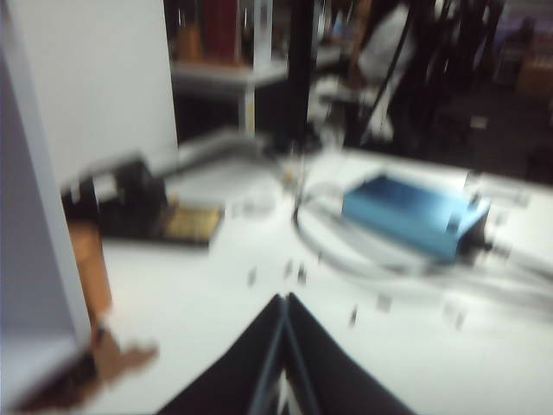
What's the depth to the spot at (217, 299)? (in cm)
around 36.2 cm
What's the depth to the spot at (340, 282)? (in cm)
around 38.5 cm
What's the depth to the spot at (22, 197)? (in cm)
around 23.1 cm
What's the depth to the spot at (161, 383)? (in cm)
around 28.7 cm
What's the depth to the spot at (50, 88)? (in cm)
around 47.0 cm
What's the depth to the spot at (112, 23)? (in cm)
around 51.9 cm
